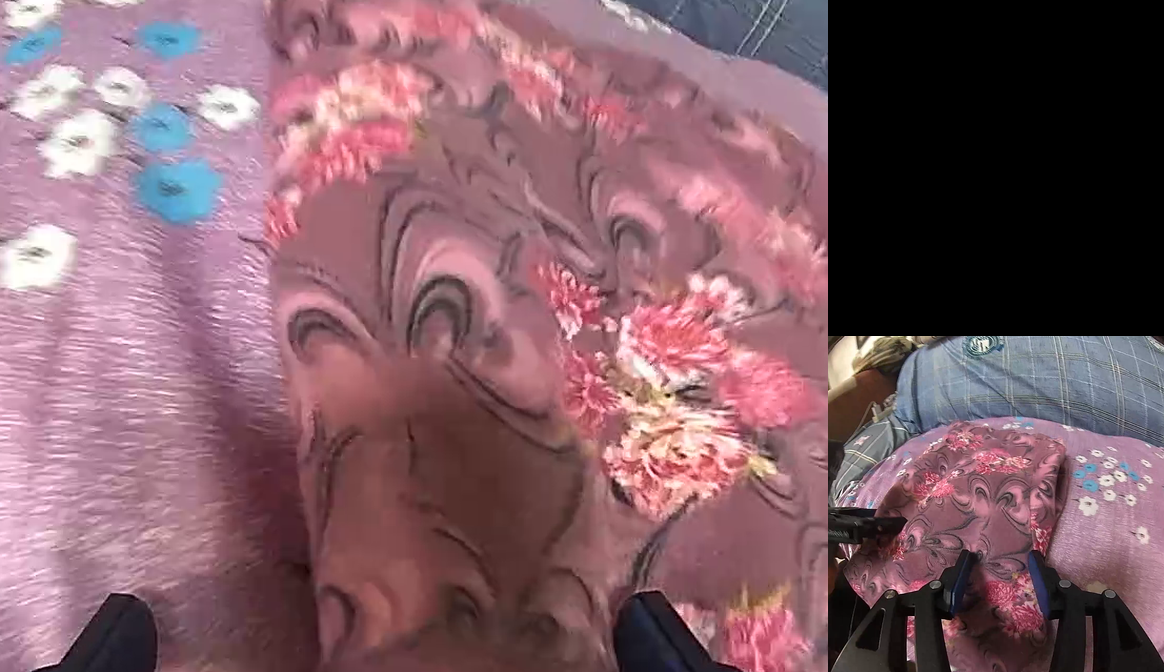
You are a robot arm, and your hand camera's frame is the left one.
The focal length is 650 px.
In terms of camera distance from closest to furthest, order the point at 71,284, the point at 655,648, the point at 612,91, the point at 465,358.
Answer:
the point at 655,648 → the point at 465,358 → the point at 71,284 → the point at 612,91

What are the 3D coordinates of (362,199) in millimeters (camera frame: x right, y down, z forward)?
(-9, -26, 121)

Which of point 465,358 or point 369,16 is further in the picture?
point 369,16

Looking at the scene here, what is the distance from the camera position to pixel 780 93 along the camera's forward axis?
0.367 metres

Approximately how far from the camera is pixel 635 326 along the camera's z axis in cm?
13.4

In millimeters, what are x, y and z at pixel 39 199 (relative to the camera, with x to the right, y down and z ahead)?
(-92, -37, 139)

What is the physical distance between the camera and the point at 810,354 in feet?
0.481

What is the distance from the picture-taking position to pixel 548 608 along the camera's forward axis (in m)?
0.092

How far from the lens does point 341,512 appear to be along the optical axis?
0.312 ft

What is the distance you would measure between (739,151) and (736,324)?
0.084 meters

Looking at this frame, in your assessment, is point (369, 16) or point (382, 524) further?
point (369, 16)

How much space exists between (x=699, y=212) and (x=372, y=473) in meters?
0.118

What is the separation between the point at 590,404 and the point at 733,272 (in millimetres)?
67

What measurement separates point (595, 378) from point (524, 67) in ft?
0.312

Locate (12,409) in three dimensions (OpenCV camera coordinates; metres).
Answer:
(-0.081, 0.013, 0.112)

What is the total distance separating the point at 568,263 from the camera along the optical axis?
0.135m

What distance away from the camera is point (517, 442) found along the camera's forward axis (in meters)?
0.103

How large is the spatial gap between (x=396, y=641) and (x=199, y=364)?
72mm

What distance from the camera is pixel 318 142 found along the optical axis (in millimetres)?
130

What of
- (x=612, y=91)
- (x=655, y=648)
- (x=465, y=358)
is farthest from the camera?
(x=612, y=91)

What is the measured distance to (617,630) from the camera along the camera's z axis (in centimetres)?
9.6
